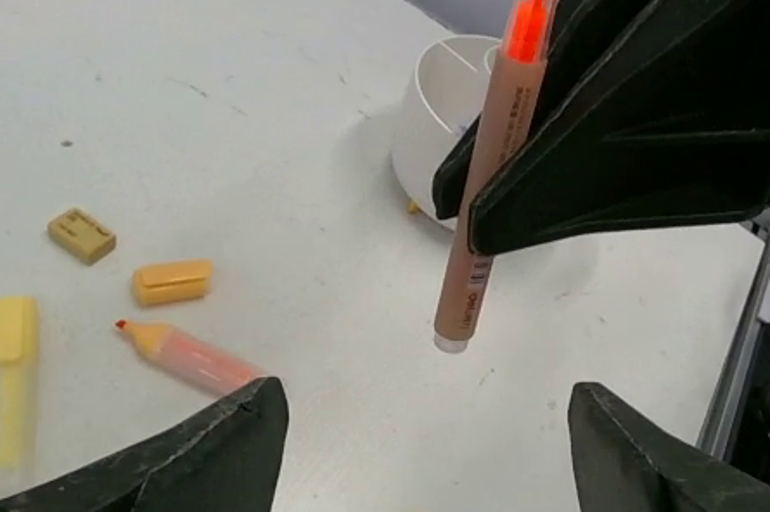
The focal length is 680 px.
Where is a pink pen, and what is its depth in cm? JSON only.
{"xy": [198, 364], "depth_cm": 39.2}
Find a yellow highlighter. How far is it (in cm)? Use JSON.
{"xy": [9, 369], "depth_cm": 35.1}
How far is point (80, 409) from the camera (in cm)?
36.5
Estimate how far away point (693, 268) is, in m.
0.615
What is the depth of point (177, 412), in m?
0.382
